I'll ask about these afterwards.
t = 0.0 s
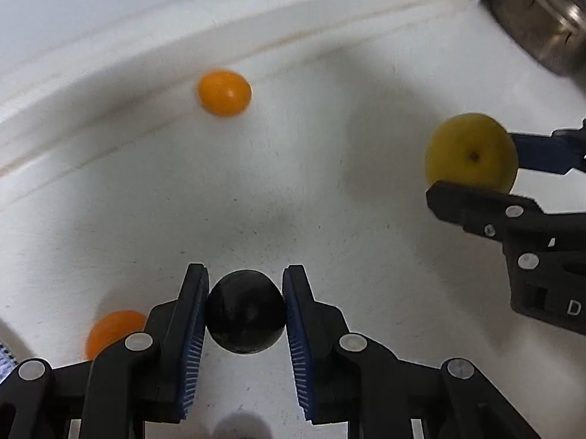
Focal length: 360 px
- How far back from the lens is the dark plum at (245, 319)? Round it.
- 10cm
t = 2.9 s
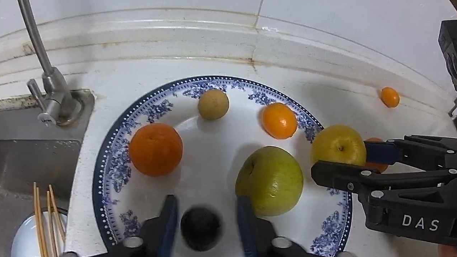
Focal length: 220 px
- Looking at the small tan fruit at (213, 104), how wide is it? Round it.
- 3cm
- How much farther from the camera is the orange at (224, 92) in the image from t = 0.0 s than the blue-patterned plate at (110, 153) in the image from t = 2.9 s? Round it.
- 7cm
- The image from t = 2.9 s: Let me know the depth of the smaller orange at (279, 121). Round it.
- 18cm
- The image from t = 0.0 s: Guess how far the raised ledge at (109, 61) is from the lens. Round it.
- 21cm
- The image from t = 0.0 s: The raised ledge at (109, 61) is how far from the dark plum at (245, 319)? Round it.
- 18cm
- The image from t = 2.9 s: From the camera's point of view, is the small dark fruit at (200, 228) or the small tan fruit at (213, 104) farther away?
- The small tan fruit
